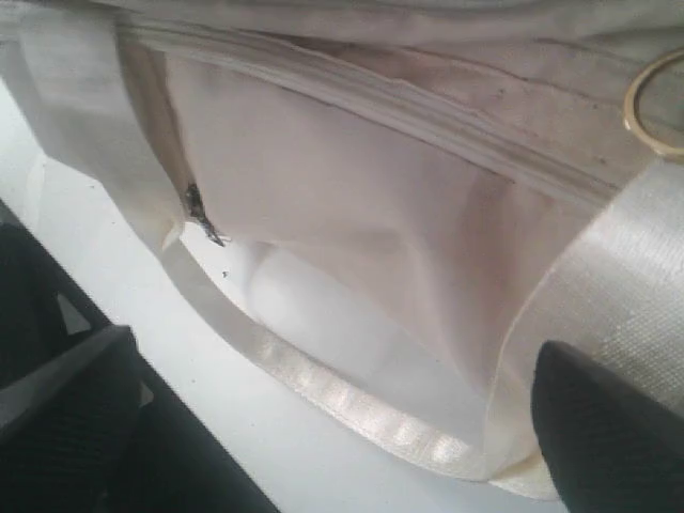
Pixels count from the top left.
Q1. Tell me how far into the scene the spot at 106,452 sits, measured from the camera. (Unit: centimeters)
A1. 10.5 centimeters.

Q2. Tell me how far into the scene the spot at 36,171 sits, measured from the camera. (Unit: centimeters)
A2. 41.2 centimeters.

Q3. Tell me how far into the scene the spot at 583,369 sits, measured from the camera. (Unit: centimeters)
A3. 10.2 centimeters.

Q4. Tell me how far into the scene the spot at 83,185 sits, measured from the camera. (Unit: centimeters)
A4. 38.6 centimeters.

Q5. Tell me how far into the scene the spot at 98,417 sits, measured from the camera. (Unit: centimeters)
A5. 10.1 centimeters.

Q6. Tell me how far into the scene the spot at 35,490 sits, measured from the camera. (Unit: centimeters)
A6. 8.1 centimeters.

Q7. Tell me the distance from the camera to the spot at 87,383. (Unit: centimeters)
A7. 9.5 centimeters.

